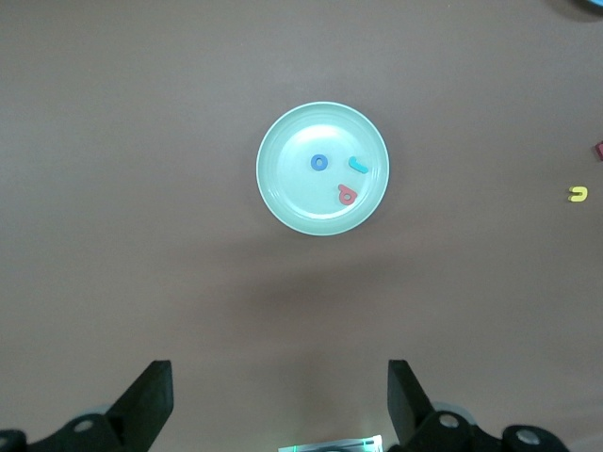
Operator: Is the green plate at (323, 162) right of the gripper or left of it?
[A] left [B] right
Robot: B
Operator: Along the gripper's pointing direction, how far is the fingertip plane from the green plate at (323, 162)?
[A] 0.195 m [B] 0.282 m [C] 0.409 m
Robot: C
